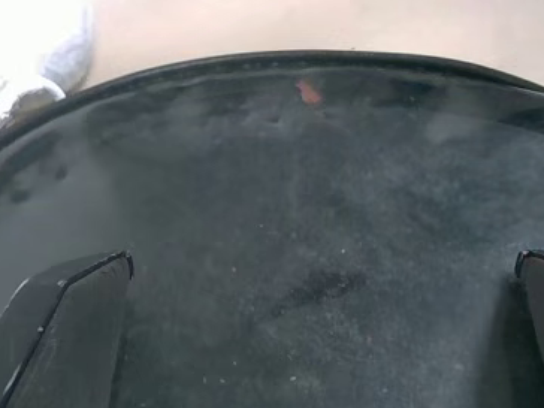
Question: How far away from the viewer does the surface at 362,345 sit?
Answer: About 10.0 centimetres

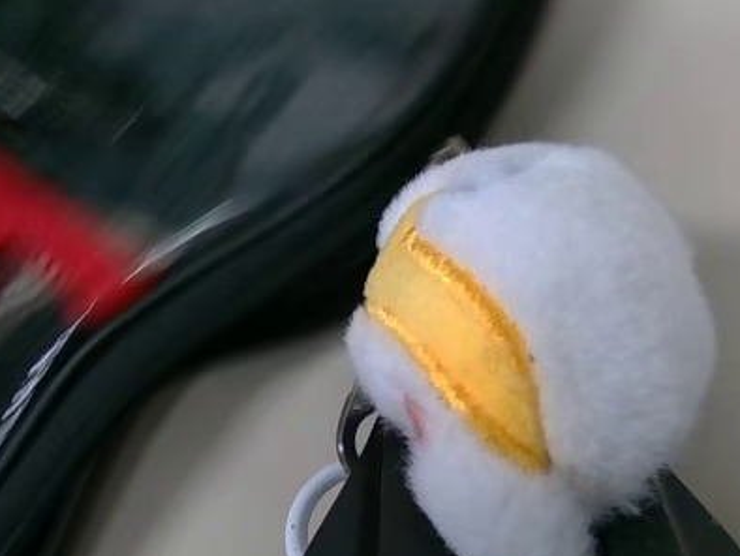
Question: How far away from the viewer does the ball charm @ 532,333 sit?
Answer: About 6.1 centimetres

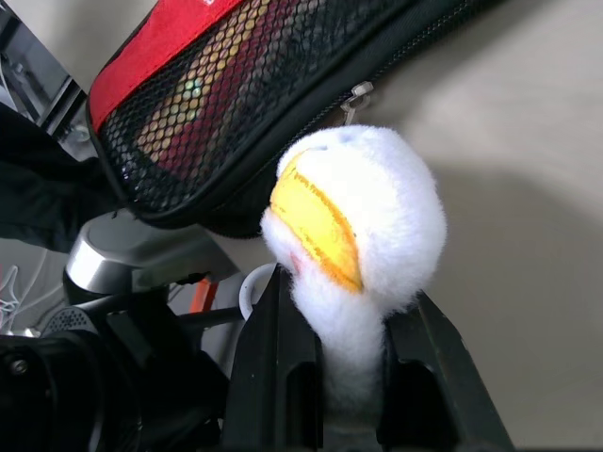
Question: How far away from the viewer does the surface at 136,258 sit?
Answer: About 33.7 centimetres

